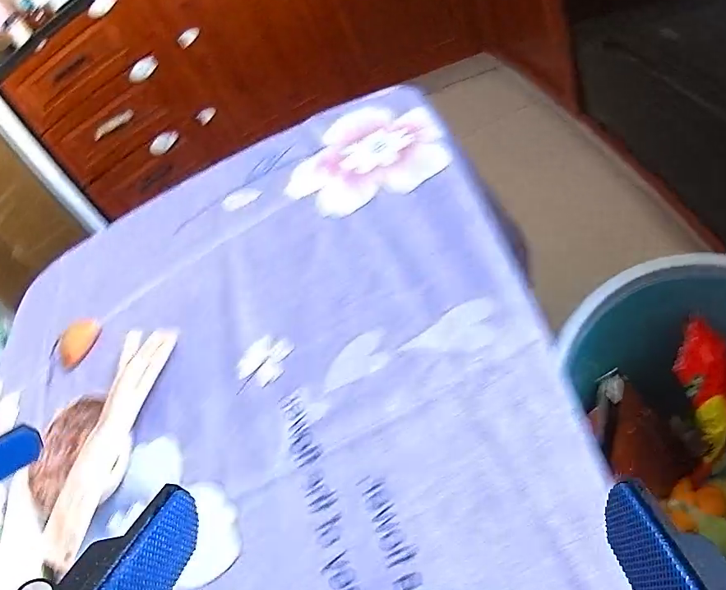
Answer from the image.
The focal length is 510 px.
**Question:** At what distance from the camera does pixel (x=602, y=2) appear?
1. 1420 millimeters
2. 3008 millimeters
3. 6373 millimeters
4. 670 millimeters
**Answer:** 4.

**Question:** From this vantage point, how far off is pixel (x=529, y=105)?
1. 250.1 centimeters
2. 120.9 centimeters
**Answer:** 2.

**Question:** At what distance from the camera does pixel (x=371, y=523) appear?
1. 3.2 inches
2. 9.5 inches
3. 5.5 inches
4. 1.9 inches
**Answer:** 2.

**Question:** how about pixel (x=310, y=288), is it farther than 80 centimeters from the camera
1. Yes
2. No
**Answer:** 2.

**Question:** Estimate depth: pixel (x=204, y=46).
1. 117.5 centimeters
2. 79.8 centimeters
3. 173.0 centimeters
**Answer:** 1.

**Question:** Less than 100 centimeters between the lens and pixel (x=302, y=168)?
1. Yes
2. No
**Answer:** 1.

